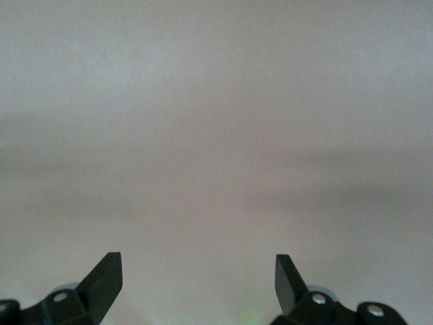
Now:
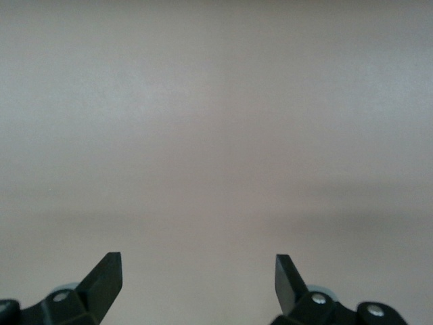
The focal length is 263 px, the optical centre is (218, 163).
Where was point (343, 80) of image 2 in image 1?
[385, 30]
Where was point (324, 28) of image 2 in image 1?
out of view
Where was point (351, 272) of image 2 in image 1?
[381, 245]
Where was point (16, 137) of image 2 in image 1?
[7, 106]
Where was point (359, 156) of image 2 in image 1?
[397, 119]
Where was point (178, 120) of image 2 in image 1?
[192, 82]
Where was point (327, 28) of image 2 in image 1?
out of view
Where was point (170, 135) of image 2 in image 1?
[184, 100]
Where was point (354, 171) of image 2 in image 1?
[391, 137]
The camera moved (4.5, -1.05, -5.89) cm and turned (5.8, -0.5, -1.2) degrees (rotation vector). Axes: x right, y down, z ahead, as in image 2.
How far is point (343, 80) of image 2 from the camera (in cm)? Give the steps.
Same point in image 1: (385, 30)
Lens distortion: small
With the camera's turn undone = (385, 30) rotated by (-5.8, 0.5, 1.2) degrees = (383, 65)
Disparity in x = 383 - 343 = 40 px
Pixels from centre = 383 - 218 = 165 px
Depth = (focal length * move right - pixels from centre * move ahead) / disparity = (263 * 4.5 - 165 * (-5.89)) / 40 = (1183.5 - (-971.85)) / 40 = 2155.35 / 40 = 53.9 cm
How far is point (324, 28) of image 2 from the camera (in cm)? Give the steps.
Same point in image 1: out of view, so can't triangulate
Depth by eye ≈ 51.8 cm
